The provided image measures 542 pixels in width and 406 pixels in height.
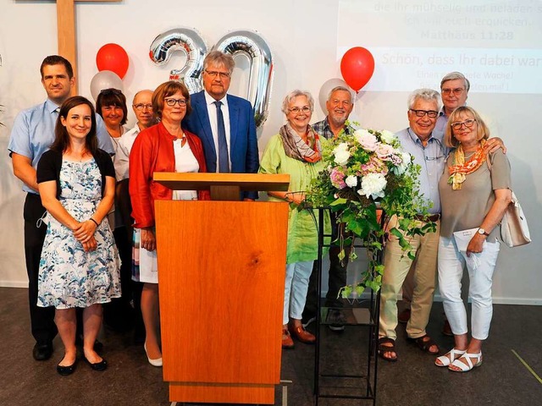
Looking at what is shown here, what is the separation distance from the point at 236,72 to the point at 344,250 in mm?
2325

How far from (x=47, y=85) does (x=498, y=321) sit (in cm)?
363

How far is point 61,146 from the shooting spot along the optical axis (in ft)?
8.82

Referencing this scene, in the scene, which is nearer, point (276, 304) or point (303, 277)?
point (276, 304)

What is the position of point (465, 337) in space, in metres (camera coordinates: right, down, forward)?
(1.21, 0.84, 3.05)

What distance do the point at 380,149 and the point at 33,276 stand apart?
217 centimetres

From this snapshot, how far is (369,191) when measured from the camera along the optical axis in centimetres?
210

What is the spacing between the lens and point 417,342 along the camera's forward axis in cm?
327

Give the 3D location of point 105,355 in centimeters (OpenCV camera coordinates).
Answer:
(-103, 95, 304)

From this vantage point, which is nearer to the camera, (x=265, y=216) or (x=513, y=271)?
(x=265, y=216)

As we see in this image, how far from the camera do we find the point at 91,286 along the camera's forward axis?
2.71m

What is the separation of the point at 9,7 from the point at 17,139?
1885mm

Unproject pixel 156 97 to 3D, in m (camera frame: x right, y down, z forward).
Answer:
(-0.63, -0.58, 2.69)

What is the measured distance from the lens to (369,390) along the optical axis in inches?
103

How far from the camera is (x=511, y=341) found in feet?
11.2

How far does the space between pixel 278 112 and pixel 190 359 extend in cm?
257

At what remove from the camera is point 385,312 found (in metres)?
3.12

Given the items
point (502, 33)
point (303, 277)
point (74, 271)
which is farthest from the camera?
point (502, 33)

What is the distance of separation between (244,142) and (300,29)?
4.71 ft

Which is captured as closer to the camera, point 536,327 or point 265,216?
point 265,216

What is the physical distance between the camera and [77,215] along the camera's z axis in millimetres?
2664

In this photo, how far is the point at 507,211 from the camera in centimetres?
295

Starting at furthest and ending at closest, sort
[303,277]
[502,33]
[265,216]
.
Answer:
[502,33], [303,277], [265,216]
